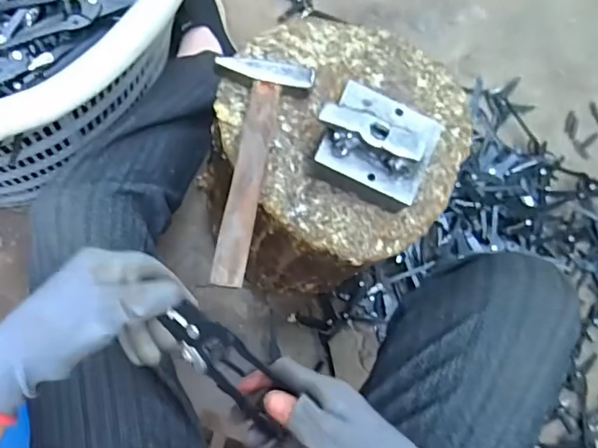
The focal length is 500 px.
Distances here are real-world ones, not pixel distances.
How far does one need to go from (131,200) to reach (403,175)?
0.257m

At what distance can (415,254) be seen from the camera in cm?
79.4

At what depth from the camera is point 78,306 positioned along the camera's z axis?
0.929 feet

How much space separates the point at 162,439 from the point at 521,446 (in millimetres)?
293

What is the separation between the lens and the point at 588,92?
94.8cm

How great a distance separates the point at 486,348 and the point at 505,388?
0.105ft

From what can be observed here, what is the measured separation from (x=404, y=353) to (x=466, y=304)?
0.063 meters

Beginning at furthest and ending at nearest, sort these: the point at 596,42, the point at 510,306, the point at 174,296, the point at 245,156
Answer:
the point at 596,42 > the point at 245,156 > the point at 510,306 > the point at 174,296

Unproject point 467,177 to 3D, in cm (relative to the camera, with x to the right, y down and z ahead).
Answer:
(22.9, -5.8, 77.1)

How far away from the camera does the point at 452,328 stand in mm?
420

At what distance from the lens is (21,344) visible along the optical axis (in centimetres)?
26.6

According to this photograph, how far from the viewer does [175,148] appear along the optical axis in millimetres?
610

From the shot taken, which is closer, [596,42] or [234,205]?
[234,205]

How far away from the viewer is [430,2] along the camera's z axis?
951mm

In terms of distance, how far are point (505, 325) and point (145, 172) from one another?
1.221 feet

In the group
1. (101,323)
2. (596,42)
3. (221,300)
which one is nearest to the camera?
(101,323)

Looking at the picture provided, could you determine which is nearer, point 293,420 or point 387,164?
point 293,420

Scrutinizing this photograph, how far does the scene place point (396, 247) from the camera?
48.9 centimetres

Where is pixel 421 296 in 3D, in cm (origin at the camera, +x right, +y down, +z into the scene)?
(10.4, 6.7, 46.0)

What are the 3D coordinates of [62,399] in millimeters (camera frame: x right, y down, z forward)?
(-209, 154, 397)

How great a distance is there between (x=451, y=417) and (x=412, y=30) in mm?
703

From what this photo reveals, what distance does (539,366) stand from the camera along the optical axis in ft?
1.302

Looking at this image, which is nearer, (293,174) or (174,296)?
(174,296)
